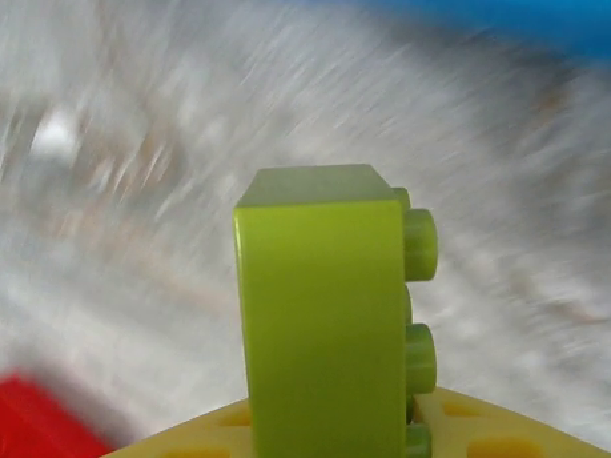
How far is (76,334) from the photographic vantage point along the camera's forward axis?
218mm

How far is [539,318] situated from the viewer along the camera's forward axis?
0.185 m

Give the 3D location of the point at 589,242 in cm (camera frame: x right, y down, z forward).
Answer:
(10.4, 0.5, 18.3)

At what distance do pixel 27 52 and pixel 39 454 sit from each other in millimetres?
162

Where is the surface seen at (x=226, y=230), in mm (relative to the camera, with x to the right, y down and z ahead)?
(-31, 1, 208)

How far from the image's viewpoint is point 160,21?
0.709ft

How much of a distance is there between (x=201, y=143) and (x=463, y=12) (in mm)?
110

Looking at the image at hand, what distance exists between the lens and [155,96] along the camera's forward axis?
215mm

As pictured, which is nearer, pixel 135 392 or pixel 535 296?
pixel 535 296

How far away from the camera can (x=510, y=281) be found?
187mm

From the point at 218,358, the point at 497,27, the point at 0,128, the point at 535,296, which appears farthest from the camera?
the point at 0,128

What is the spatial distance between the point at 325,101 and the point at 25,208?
133 millimetres

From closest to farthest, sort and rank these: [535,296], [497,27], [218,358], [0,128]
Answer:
[497,27] < [535,296] < [218,358] < [0,128]

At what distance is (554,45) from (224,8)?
0.128 meters

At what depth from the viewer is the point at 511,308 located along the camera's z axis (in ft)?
0.614

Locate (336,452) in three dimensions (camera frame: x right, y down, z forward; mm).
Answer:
(4, 27, 64)

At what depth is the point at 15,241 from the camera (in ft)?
0.737

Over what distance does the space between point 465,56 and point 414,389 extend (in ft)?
0.517

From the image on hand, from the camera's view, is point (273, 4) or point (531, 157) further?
point (273, 4)

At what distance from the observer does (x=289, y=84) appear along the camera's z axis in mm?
205

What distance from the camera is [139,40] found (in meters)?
0.218

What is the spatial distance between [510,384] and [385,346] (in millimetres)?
148

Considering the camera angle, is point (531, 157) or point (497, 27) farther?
point (531, 157)
